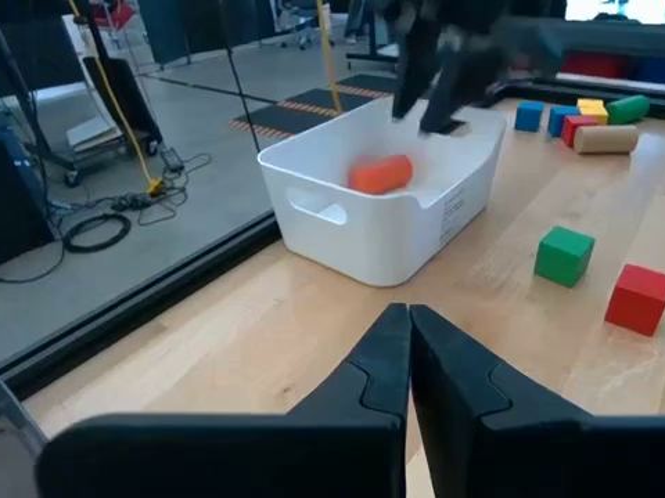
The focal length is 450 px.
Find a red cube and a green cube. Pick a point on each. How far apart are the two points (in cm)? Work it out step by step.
Red cube: pixel (640, 298), depth ≈ 27.7 cm
Green cube: pixel (565, 246), depth ≈ 32.1 cm
Offset in the image plane ≈ 4.2 cm
Depth offset = 32.1 − 27.7 = 4.4 cm
Distance = √(offset in the image plane² + depth offset²) = √(4.2² + 4.4²) = 6.1 cm
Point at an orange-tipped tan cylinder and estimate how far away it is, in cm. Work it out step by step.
Position in the image: (597, 139)
Opposite edges: (575, 139), (637, 139)
Apparent size = 637 − 575 = 62 px
Real size ≈ 6.6 cm
Depth = focal length × real size / apparent size = 450 × 6.6 / 62 = 47.9 cm
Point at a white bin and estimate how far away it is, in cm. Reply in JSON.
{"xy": [371, 235], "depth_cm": 31.0}
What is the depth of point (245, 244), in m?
0.377
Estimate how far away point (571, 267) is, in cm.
32.0
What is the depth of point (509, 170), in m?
0.496
